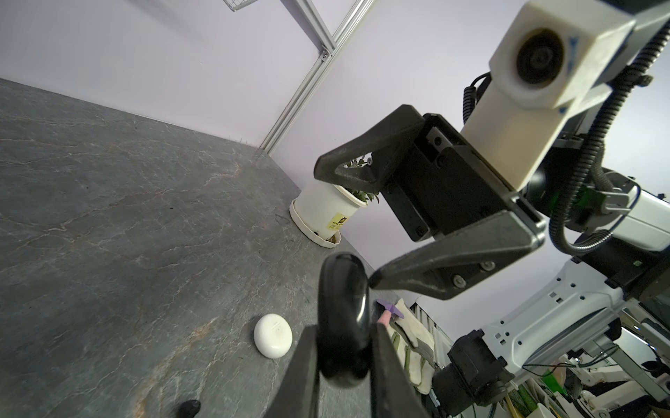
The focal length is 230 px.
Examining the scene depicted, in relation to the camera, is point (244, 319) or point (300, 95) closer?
point (244, 319)

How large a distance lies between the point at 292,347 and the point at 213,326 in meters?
0.106

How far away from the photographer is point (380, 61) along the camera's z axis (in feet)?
2.446

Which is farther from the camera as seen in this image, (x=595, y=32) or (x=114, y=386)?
(x=114, y=386)

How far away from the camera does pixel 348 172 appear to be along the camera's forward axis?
0.159 m

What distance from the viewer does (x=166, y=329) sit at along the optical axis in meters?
0.227

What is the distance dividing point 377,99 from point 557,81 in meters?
0.718

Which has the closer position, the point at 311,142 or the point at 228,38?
the point at 228,38

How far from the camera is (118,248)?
250 millimetres

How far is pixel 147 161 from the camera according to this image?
1.240 ft

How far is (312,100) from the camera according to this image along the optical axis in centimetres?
82.3

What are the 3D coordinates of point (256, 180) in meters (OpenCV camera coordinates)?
(-0.211, -0.059, 0.597)

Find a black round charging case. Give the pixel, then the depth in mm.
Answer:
(342,314), 79 mm

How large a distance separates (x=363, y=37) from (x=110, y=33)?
63.8 centimetres

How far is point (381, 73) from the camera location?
0.748 meters

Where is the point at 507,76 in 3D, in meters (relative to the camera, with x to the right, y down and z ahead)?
(0.079, -0.057, 0.111)

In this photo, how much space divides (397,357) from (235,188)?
0.496 m

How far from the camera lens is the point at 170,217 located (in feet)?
1.075
